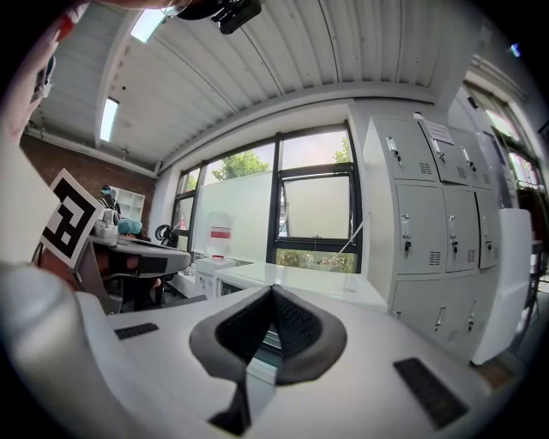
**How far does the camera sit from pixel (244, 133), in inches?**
63.9 in.

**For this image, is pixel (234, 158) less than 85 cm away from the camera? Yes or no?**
No.

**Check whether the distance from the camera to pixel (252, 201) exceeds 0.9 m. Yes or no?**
Yes.

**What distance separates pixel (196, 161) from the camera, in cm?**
229.2 cm.

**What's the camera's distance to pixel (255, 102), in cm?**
137.6 cm.

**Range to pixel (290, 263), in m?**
1.394 m.

